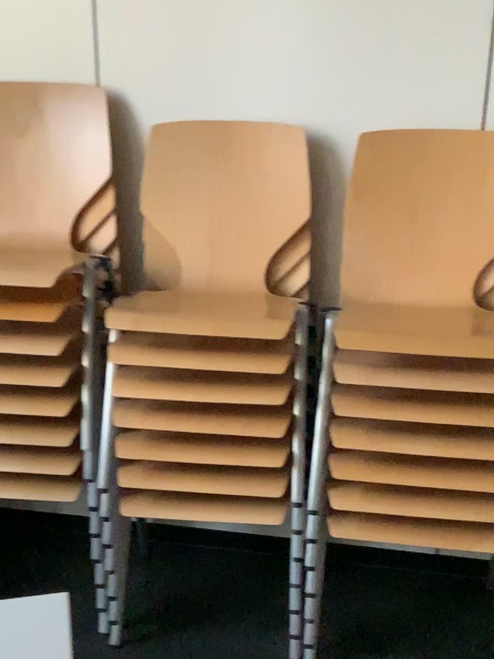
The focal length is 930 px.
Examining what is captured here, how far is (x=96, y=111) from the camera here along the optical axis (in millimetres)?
2492

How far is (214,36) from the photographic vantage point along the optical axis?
242 cm

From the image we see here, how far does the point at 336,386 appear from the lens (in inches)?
84.3

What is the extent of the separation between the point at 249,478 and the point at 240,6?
1176mm

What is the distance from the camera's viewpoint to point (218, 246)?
8.00 ft

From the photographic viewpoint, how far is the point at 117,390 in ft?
7.02

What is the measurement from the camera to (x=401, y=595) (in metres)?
2.65

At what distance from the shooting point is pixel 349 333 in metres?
2.16

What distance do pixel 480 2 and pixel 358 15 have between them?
292 millimetres

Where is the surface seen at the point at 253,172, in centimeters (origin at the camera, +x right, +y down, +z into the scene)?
(2, -40, 241)

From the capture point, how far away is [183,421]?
7.04ft

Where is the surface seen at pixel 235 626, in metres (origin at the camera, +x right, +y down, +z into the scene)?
(-0.03, 0.82, 2.51)

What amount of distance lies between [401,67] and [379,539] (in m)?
1.16

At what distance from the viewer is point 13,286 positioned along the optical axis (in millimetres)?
2106

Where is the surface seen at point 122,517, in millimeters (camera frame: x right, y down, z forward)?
(-316, 476, 2327)
